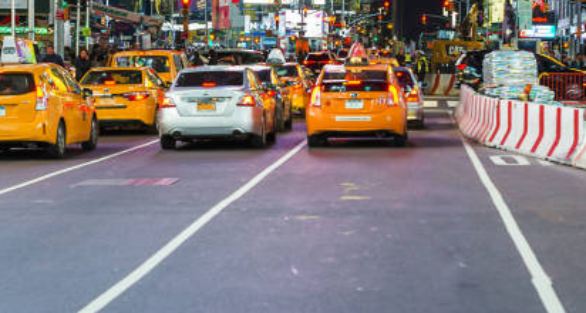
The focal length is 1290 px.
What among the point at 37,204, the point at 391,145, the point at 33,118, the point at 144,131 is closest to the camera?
the point at 37,204

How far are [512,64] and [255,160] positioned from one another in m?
23.5

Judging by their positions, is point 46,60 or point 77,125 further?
point 46,60

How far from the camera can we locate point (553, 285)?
9266 millimetres

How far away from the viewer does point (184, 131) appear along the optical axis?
22.9 m

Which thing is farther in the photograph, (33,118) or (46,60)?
(46,60)

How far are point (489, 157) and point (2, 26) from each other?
54.8 metres

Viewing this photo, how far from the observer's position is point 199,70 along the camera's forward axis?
23.8 m

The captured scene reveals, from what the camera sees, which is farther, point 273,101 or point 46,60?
point 46,60

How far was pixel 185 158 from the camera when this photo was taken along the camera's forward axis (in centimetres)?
2132

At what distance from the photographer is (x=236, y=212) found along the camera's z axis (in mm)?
13552

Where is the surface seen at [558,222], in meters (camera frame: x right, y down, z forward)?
(2.62, 0.65, 12.92)

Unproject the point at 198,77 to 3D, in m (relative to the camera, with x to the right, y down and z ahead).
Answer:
(-1.74, -1.46, 23.79)

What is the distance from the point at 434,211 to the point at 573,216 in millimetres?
1421

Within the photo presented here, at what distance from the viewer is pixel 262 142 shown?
23575 millimetres

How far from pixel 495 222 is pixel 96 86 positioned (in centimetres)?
1569

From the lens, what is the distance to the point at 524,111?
23.8 metres

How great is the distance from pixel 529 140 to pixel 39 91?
344 inches

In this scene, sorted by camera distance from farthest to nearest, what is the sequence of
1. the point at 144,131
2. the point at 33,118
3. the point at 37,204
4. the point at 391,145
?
1. the point at 144,131
2. the point at 391,145
3. the point at 33,118
4. the point at 37,204

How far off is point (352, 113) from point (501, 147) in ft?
9.94

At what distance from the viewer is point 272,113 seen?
25.2 metres

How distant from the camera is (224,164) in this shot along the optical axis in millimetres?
20117

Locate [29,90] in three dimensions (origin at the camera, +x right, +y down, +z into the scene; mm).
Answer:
(-4247, -1064, 20667)
